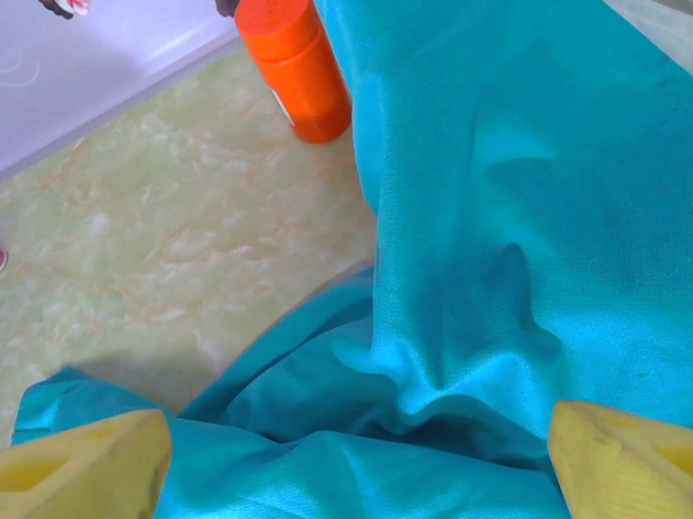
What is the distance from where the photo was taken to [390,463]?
201mm

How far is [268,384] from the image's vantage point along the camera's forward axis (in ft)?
0.864

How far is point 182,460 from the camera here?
0.714ft

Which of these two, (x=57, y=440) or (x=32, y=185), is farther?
(x=32, y=185)

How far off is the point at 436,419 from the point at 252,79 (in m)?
0.339

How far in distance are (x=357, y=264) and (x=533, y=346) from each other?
0.158 m

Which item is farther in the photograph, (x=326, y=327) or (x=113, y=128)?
(x=113, y=128)

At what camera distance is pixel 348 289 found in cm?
27.8

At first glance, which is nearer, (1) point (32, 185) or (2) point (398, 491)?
(2) point (398, 491)

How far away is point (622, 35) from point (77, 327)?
40.8 cm

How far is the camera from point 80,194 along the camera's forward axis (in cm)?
40.3

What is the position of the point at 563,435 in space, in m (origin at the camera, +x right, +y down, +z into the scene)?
(0.045, 0.036, 0.087)

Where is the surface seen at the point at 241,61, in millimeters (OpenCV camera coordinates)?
(-103, -193, 415)

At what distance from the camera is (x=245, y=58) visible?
41.6 cm

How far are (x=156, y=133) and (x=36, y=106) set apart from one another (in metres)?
0.138

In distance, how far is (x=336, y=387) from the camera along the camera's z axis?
0.823 ft

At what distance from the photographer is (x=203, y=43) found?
444 millimetres
